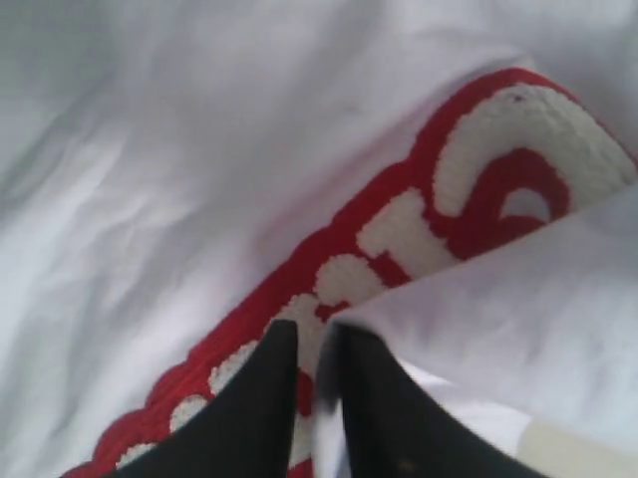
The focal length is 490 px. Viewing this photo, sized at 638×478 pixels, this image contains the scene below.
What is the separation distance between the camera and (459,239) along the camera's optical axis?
0.160m

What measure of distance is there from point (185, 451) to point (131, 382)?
0.437 ft

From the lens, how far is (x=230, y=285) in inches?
6.92

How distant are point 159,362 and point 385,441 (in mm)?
134

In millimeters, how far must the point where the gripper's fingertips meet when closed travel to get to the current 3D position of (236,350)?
64

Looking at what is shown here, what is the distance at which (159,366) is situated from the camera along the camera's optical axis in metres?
0.183

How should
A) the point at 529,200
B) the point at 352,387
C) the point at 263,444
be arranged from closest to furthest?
the point at 263,444, the point at 352,387, the point at 529,200

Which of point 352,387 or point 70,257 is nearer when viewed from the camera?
point 352,387

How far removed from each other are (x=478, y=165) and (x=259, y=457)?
0.119 meters

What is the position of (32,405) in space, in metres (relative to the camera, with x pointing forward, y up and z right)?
(0.193, -0.072, -0.111)

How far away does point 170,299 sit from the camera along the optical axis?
0.593ft

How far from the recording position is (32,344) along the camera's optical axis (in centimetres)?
19.2

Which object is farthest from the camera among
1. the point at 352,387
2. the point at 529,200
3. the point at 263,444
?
the point at 529,200

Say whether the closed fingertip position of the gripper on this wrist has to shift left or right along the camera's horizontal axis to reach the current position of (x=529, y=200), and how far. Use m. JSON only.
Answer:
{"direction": "right", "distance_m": 0.067}

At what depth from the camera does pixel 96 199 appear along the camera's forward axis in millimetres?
186

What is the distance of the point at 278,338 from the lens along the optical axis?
104mm

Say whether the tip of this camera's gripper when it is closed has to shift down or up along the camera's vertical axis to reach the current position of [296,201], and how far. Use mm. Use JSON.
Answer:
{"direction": "up", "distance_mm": 38}

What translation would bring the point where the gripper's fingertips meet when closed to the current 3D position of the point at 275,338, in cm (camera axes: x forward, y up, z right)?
(-1.6, 0.7, -0.8)

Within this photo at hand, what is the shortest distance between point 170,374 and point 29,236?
7.6cm

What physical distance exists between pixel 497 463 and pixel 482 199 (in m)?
0.105

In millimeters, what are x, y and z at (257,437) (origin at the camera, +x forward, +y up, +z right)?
(70, -31, -8)

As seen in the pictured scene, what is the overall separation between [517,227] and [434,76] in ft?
0.180

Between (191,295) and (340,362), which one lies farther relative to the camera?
(191,295)

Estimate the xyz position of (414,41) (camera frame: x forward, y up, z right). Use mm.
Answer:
(158, 57, 31)

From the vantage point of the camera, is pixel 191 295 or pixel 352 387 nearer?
pixel 352 387

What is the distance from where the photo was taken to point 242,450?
66mm

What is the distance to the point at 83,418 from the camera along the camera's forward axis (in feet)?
0.620
